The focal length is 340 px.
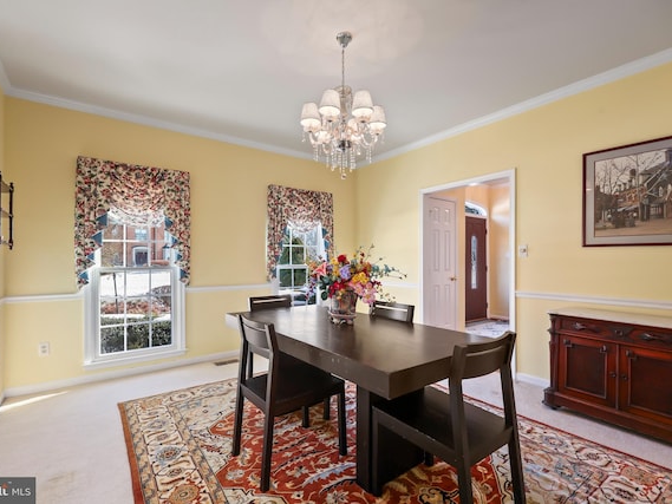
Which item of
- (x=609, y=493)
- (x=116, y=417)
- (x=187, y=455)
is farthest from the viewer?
(x=116, y=417)

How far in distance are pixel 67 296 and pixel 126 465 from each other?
2064 mm

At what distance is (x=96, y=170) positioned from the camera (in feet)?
11.2

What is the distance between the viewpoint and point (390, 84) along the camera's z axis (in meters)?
3.07

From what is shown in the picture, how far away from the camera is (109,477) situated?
1.97 metres

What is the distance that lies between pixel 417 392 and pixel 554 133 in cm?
283

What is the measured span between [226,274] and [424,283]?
2.61m

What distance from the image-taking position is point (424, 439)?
1561 mm

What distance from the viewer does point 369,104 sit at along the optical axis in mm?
2361

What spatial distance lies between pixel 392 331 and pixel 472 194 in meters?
5.36

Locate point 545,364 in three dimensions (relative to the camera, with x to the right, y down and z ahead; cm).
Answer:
(202, 108, 335)

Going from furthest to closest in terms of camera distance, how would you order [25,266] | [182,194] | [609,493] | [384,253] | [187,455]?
1. [384,253]
2. [182,194]
3. [25,266]
4. [187,455]
5. [609,493]

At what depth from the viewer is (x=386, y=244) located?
16.9ft

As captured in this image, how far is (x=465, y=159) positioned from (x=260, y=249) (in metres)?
2.80

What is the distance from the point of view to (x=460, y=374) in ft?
4.76

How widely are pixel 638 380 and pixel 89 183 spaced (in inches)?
195

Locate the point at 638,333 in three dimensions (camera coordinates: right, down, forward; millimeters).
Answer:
(2135, 576, 2462)

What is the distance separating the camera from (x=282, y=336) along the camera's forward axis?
202 centimetres

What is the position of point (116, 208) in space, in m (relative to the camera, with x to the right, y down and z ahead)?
(-2.27, -0.45, 3.53)

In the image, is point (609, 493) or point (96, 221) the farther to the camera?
point (96, 221)

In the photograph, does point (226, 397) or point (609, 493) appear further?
point (226, 397)

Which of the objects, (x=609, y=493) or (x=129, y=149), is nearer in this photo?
(x=609, y=493)

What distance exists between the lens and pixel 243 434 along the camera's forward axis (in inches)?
96.7
